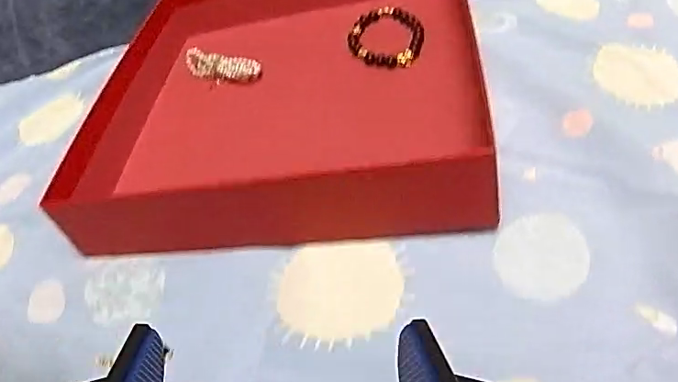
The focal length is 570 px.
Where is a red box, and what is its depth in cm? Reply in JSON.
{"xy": [335, 146], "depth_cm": 32.6}
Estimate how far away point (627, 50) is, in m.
0.309
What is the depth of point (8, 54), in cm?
103.4
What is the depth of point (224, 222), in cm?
27.7
